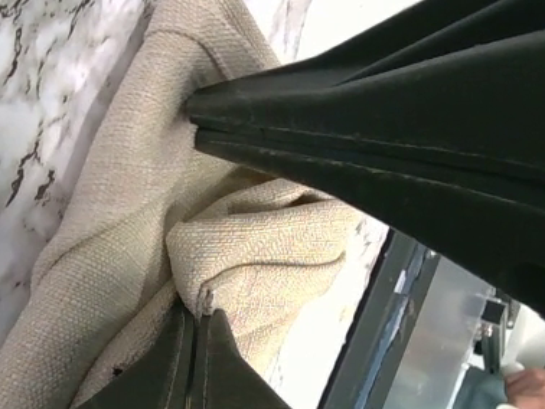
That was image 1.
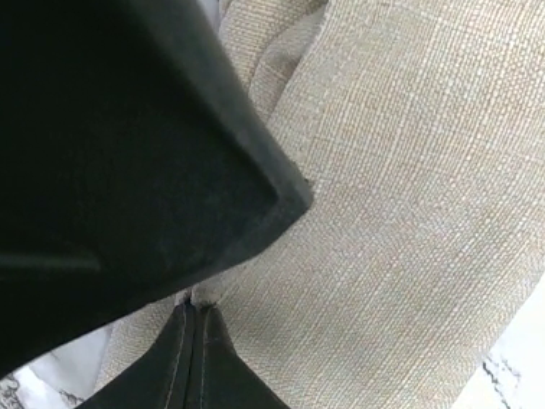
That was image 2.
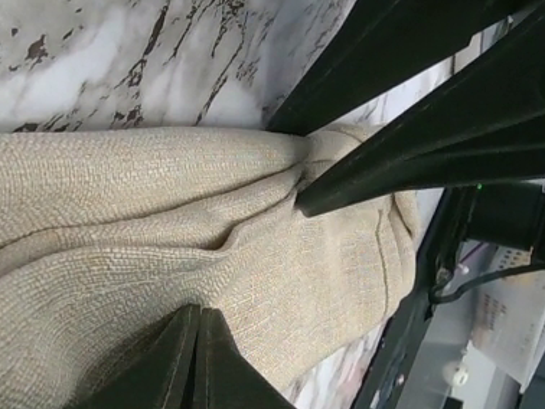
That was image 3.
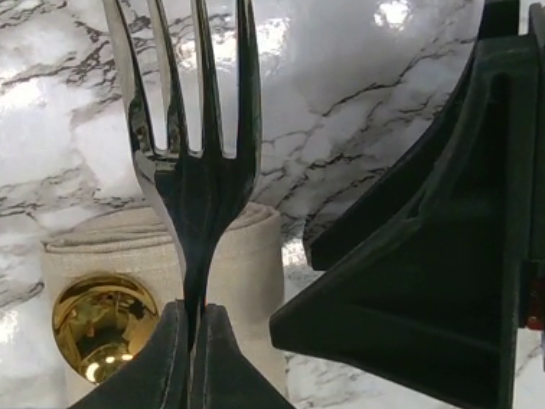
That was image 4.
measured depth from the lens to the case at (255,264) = 8 inches
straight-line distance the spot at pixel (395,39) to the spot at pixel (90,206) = 6 inches
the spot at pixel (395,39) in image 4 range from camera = 10 inches
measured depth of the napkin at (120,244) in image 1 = 5 inches
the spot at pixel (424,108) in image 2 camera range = 5 inches
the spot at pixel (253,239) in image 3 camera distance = 6 inches
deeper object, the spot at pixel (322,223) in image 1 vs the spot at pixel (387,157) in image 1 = The spot at pixel (322,223) in image 1
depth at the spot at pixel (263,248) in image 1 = 6 inches
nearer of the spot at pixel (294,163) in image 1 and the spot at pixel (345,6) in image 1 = The spot at pixel (294,163) in image 1
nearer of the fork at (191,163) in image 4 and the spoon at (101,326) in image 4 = The fork
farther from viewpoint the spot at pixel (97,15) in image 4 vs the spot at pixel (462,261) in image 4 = The spot at pixel (97,15) in image 4
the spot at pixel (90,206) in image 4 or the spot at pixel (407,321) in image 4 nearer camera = The spot at pixel (407,321) in image 4
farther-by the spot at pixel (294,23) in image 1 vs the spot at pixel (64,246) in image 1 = 3 inches
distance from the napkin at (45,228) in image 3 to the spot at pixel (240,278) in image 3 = 3 inches
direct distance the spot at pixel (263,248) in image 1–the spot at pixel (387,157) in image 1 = 2 inches
